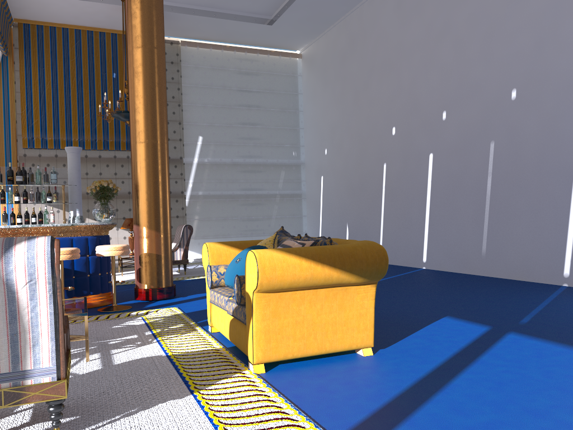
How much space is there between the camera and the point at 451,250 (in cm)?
874

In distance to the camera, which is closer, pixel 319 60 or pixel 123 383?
pixel 123 383

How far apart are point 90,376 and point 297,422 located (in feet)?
5.40

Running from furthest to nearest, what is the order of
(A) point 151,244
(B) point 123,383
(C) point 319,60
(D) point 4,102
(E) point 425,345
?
(C) point 319,60 > (D) point 4,102 > (A) point 151,244 > (E) point 425,345 > (B) point 123,383

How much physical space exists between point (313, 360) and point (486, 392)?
4.04ft

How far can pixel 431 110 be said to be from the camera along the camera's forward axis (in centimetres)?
910

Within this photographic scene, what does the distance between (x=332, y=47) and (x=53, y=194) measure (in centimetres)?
807

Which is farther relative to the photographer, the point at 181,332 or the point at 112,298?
the point at 112,298

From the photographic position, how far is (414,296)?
20.5 feet

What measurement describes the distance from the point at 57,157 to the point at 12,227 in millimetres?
6911

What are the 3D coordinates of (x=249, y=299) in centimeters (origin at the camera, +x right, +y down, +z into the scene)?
(-32, 53, 332)

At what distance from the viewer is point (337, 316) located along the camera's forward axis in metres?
3.53

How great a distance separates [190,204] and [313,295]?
9.99m

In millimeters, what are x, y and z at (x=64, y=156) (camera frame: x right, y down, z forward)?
(-5588, -1532, 11925)

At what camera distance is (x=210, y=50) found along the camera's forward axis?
43.3 ft

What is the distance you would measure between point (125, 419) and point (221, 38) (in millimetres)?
12070

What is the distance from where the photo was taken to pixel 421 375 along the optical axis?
3165 millimetres

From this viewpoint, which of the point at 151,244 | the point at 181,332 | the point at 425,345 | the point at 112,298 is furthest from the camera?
the point at 151,244

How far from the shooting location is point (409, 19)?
9.62 metres

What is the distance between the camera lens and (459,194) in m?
8.50

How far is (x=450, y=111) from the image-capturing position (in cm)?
863

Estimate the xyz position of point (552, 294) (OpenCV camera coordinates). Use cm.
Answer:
(312, 90, 607)

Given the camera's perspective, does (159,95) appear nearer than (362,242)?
No
